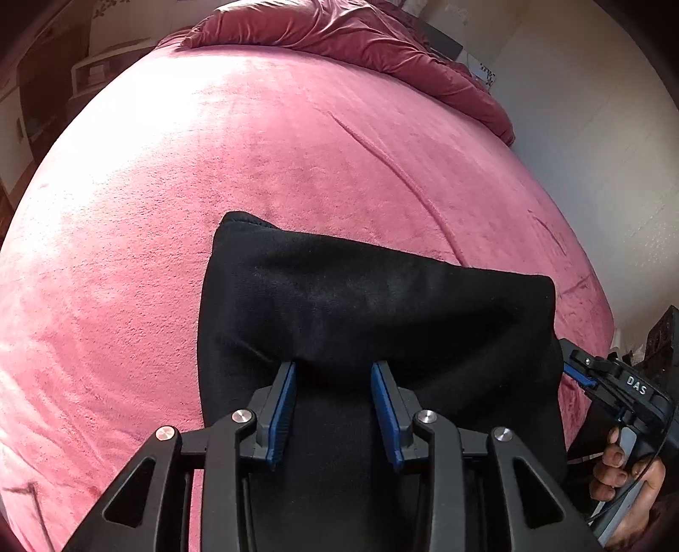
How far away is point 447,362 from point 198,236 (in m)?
0.192

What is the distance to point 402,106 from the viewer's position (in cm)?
49.7

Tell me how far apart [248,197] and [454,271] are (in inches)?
6.73

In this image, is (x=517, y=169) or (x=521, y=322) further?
(x=517, y=169)

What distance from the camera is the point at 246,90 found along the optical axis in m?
0.310

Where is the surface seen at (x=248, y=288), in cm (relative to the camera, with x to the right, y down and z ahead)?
(-4.3, -0.4, 12.8)

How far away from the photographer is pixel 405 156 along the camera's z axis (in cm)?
33.9

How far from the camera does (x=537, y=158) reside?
1.148 m

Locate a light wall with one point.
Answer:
(594, 127)

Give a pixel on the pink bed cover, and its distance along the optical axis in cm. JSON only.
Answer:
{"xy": [211, 169], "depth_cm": 20.5}

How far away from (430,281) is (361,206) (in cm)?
13.0

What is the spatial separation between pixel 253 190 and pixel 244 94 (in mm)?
251

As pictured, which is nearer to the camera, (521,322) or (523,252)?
(521,322)

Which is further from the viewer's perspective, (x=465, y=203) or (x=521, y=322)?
(x=465, y=203)

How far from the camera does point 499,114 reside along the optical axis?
34.64 inches

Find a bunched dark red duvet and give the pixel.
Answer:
[361,33]

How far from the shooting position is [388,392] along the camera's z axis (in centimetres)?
9.8

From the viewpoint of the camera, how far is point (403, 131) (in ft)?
1.295

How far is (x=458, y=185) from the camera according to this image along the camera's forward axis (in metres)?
0.364

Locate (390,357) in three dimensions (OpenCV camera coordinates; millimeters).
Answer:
(30, 32, 133)

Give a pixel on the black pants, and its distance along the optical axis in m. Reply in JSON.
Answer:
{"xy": [374, 314], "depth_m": 0.132}
